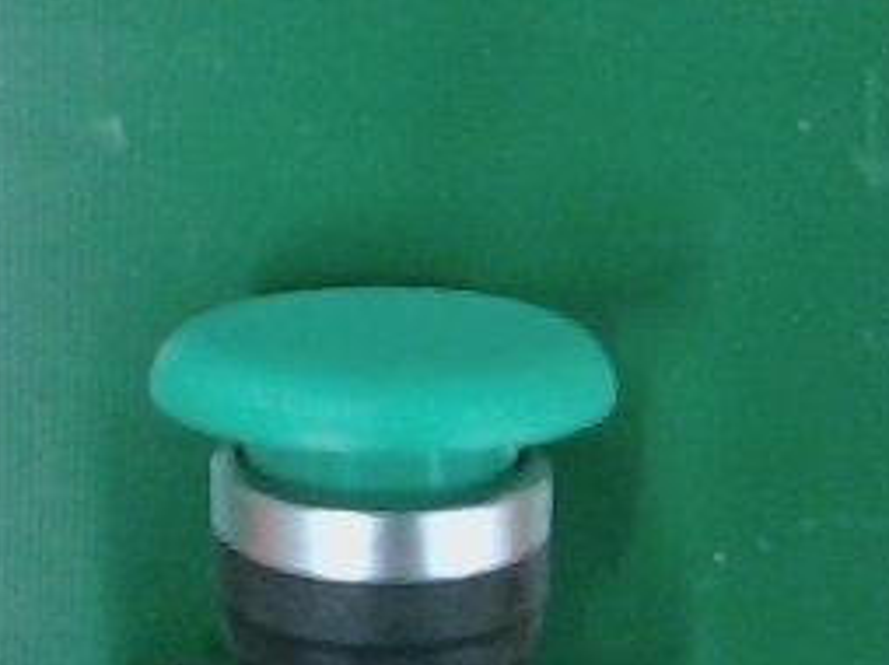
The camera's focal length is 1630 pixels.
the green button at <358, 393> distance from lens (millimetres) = 131
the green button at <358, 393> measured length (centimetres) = 3.9
